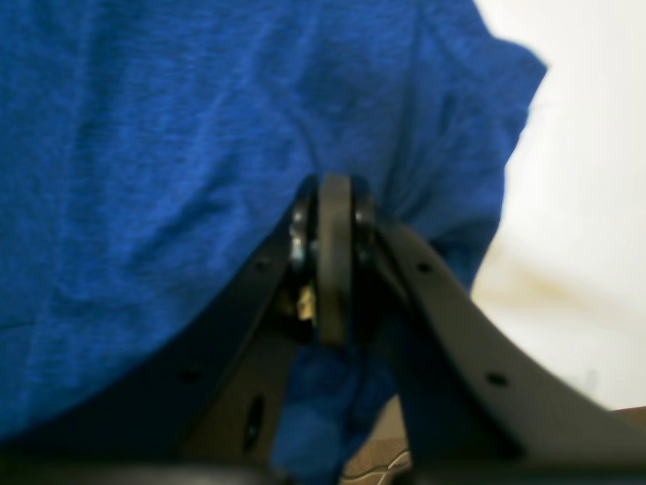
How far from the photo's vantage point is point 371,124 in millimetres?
156

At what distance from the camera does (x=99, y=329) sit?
19.2cm

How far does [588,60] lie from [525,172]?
0.168ft

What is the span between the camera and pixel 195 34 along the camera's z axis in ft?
0.55

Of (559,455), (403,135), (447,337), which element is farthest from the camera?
(403,135)

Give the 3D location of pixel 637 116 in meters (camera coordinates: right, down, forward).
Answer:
(0.133, -0.053, 0.157)

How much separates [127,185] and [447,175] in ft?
0.47

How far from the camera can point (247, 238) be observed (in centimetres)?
17.5

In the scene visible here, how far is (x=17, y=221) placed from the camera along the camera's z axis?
19.2 centimetres

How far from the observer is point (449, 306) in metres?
0.07

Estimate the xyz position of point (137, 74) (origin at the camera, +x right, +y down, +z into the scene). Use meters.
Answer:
(-0.081, -0.074, 0.174)

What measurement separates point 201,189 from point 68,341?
9.8cm

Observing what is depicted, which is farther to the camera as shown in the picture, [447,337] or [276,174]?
[276,174]

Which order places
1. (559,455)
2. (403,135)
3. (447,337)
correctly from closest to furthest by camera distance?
(559,455), (447,337), (403,135)

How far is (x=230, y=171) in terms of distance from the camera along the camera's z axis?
0.553 feet

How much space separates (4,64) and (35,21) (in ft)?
0.08

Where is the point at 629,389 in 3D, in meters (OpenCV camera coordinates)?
(0.150, 0.072, 0.182)

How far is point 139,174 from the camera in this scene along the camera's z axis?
0.18 m

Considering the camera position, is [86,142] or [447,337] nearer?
[447,337]

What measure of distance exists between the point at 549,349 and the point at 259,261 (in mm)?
162

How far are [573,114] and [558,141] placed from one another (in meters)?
0.01

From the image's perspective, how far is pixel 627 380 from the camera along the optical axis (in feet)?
0.59
